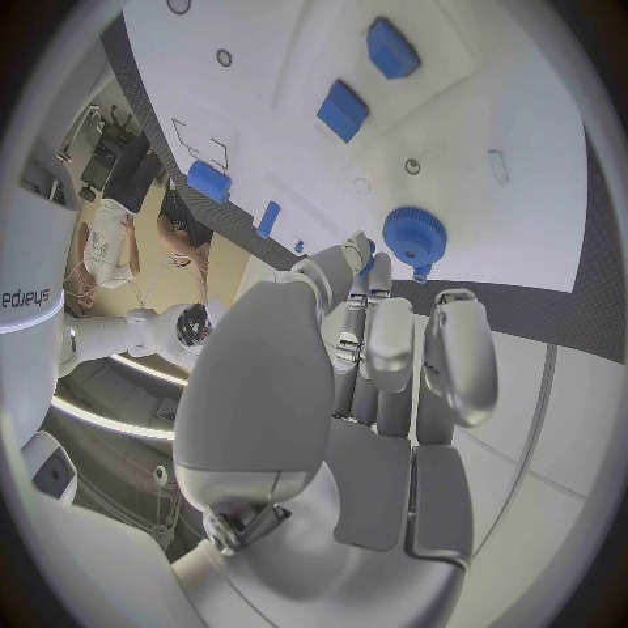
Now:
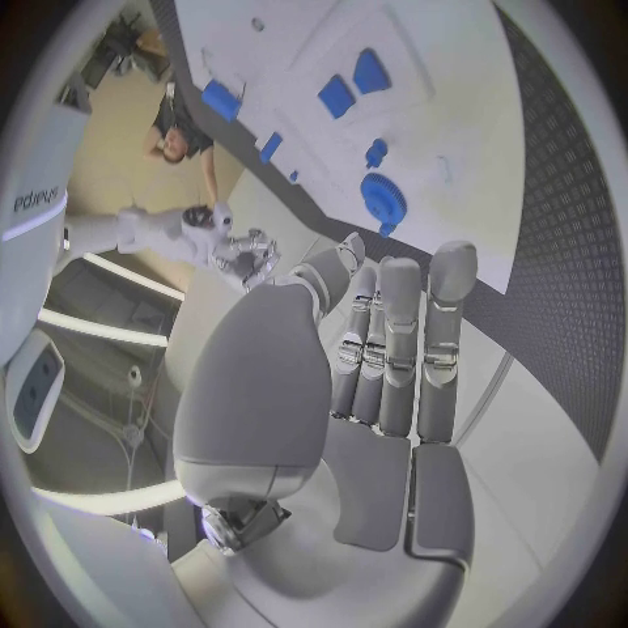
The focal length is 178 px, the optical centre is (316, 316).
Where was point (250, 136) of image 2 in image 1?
[246, 216]
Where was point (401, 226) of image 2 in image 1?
[440, 263]
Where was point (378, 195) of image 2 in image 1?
[410, 233]
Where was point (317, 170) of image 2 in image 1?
[325, 232]
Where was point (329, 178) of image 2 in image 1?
[341, 237]
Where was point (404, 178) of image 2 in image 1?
[443, 200]
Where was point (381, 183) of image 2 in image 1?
[412, 217]
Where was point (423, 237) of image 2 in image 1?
[469, 266]
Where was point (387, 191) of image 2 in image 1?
[422, 224]
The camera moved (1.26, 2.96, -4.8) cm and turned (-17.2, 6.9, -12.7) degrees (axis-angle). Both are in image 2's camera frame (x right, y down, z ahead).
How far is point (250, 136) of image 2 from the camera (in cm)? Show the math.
Same point in image 1: (246, 216)
Lens distortion: too large to triangulate
Depth ≈ 30.2 cm
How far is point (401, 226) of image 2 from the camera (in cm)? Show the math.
Same point in image 1: (440, 263)
Lens distortion: too large to triangulate
Depth ≈ 20.8 cm
